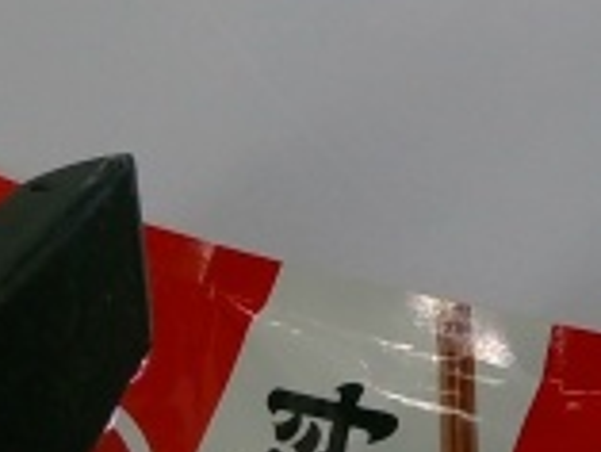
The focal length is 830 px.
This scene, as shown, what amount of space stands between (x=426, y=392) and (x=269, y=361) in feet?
0.106

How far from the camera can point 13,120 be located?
22.8 centimetres

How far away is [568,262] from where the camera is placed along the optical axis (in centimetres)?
16.4

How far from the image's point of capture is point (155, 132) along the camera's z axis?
213mm

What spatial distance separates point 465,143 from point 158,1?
105 mm

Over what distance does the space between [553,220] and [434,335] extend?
0.039m

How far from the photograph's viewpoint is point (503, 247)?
17.0 centimetres

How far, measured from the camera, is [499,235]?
6.77 inches

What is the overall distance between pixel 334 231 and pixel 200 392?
0.044 meters

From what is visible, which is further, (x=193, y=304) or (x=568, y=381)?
(x=193, y=304)

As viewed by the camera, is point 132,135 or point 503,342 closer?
point 503,342

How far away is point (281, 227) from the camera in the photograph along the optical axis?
18.8 cm

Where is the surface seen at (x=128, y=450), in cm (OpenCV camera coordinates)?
(-3.1, 4.1, 16.4)

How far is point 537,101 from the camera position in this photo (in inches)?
7.40

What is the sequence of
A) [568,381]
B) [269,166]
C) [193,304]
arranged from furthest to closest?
[269,166] > [193,304] > [568,381]

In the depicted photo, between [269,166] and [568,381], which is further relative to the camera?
[269,166]

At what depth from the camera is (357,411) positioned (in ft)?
0.493

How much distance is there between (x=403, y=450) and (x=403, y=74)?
0.097 meters

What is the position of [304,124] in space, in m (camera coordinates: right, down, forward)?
(0.002, -0.025, 0.202)

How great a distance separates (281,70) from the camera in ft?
0.703

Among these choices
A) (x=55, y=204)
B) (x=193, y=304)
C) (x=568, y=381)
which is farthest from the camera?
(x=193, y=304)

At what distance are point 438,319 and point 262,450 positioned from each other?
1.54 inches

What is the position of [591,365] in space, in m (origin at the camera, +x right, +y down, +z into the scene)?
(0.051, 0.024, 0.141)
